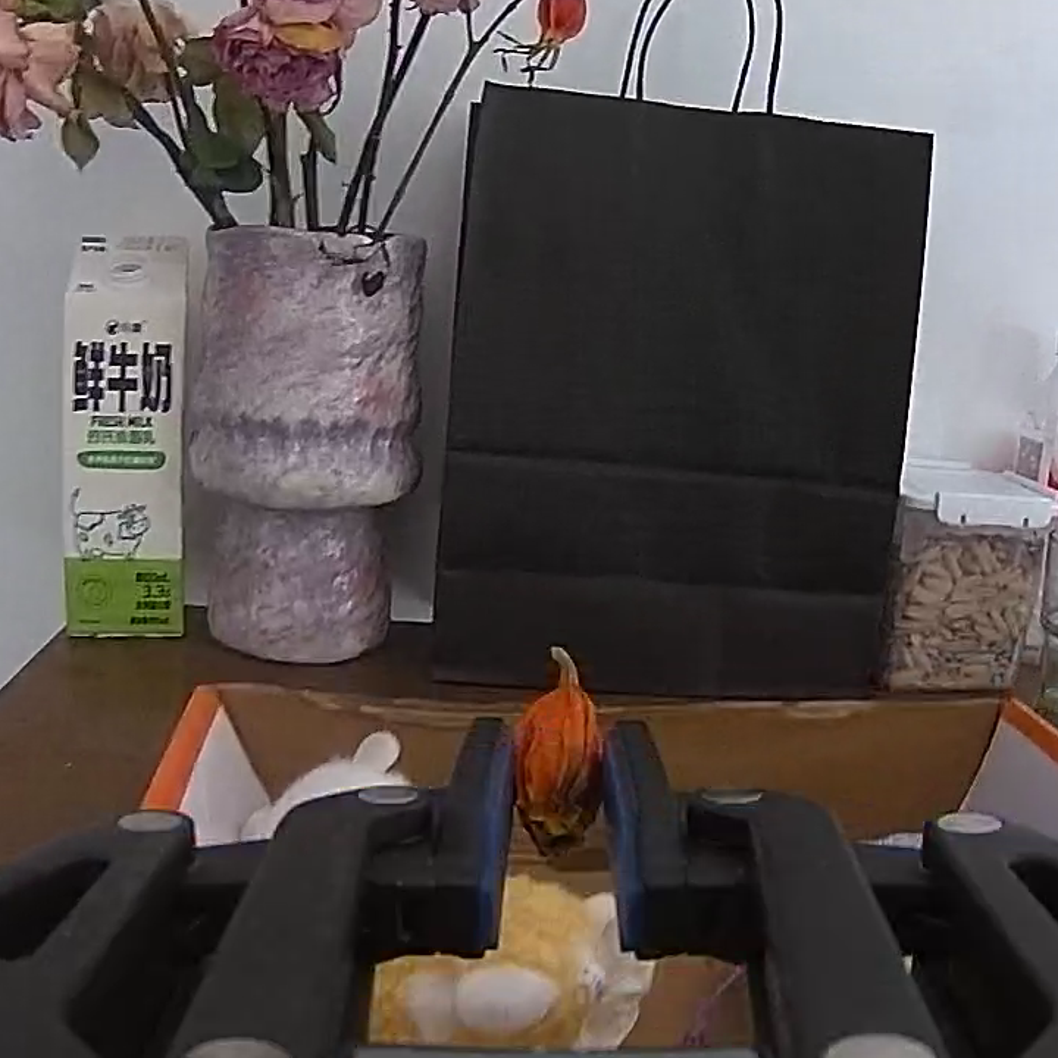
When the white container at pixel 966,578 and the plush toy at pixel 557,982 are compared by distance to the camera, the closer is the plush toy.
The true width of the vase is 12.5 cm.
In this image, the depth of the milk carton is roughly 57.0 cm.
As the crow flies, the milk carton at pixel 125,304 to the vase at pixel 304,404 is 12.4 cm.
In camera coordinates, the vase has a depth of 55.7 cm.
